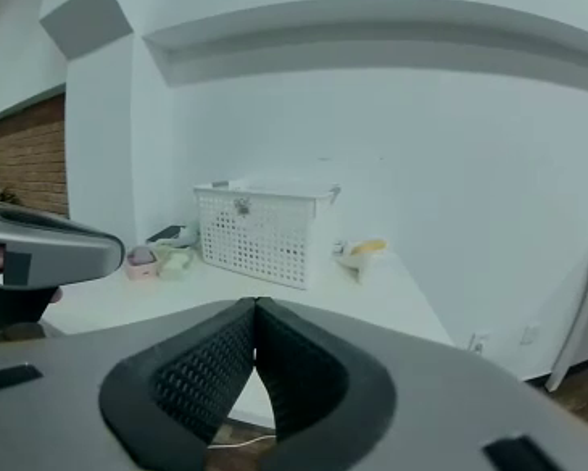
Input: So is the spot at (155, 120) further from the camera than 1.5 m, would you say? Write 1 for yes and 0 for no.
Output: 0
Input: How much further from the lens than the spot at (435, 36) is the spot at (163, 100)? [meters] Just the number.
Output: 0.144
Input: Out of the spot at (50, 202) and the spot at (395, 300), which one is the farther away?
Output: spot at (50, 202)
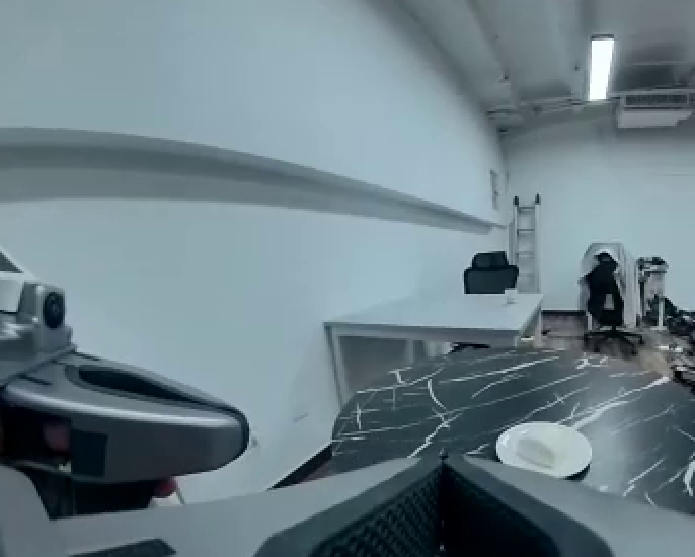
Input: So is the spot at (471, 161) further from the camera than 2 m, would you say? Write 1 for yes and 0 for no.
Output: 1
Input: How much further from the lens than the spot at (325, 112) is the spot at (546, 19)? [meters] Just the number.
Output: 0.493
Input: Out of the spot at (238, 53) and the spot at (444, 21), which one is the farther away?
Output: spot at (444, 21)
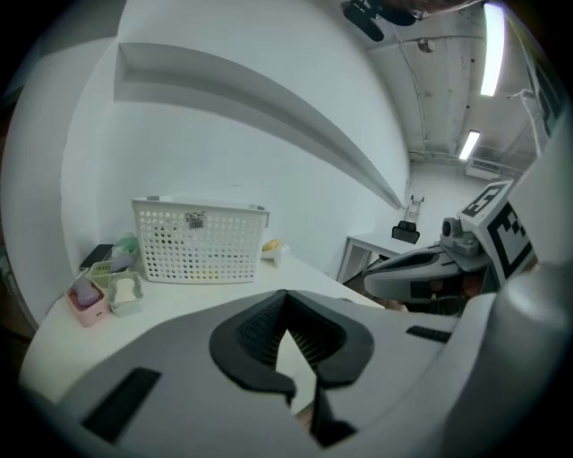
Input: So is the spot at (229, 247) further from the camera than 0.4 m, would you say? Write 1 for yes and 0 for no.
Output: 0
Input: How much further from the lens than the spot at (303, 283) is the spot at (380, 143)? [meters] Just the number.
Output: 0.739
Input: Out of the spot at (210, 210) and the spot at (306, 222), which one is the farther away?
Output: spot at (306, 222)
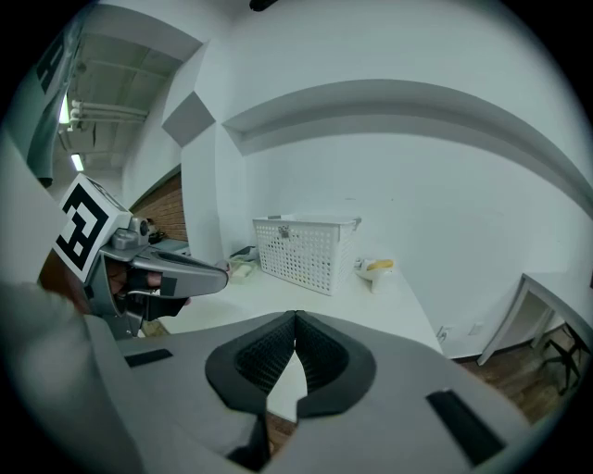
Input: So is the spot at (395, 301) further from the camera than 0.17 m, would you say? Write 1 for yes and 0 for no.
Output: 1
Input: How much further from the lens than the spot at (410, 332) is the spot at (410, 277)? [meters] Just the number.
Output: 0.299
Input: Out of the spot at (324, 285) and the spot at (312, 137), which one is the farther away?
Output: spot at (312, 137)
